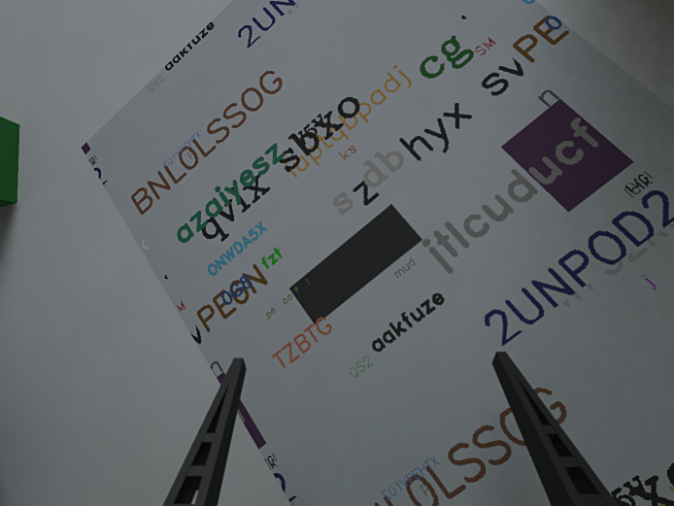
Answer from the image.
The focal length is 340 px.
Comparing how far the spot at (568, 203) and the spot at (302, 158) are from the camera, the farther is the spot at (302, 158).
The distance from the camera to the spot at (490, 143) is 5.4 in.
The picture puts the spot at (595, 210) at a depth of 5.0 in.
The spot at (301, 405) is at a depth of 5.7 in.
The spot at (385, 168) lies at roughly 5.8 in from the camera.
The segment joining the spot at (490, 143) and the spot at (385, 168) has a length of 1.7 in.
